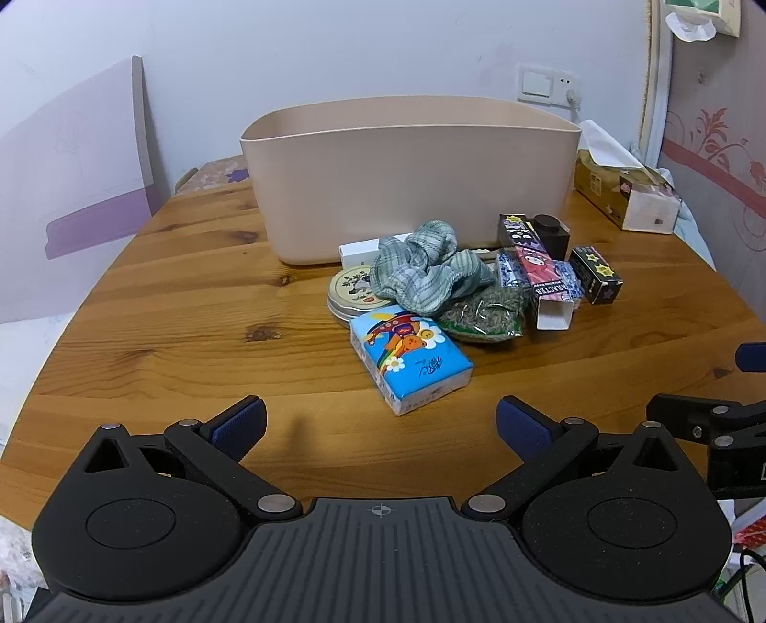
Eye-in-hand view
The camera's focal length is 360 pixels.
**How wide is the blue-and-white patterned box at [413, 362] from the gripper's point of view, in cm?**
Roughly 4.6 centimeters.

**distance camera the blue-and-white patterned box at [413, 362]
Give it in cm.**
Looks like 18.6 centimeters.

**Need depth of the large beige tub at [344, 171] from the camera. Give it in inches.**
Its depth is about 9.0 inches.

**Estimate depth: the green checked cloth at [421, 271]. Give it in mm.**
That's 217 millimeters.

